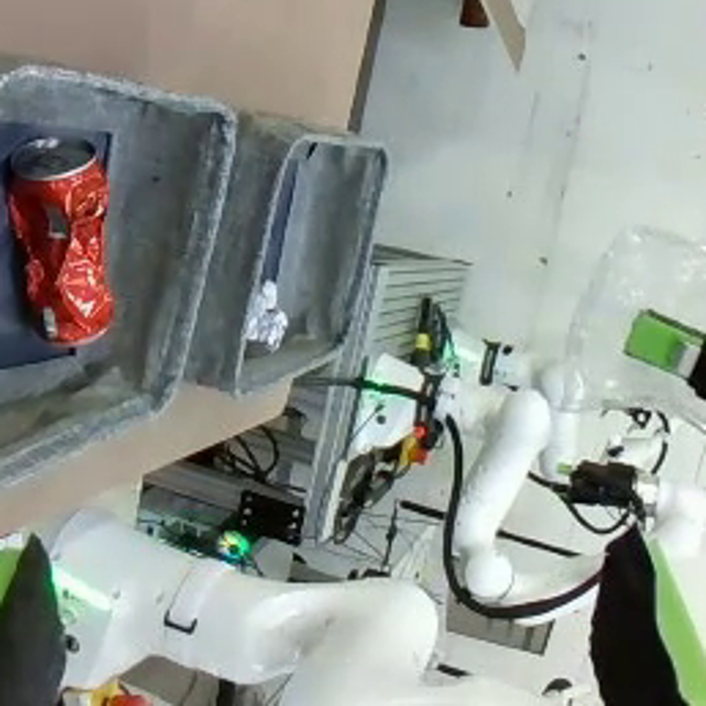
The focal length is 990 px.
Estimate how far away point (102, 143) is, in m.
0.65
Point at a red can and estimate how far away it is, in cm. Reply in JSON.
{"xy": [58, 192], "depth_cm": 55.4}
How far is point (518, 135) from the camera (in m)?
3.58
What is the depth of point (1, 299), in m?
0.59
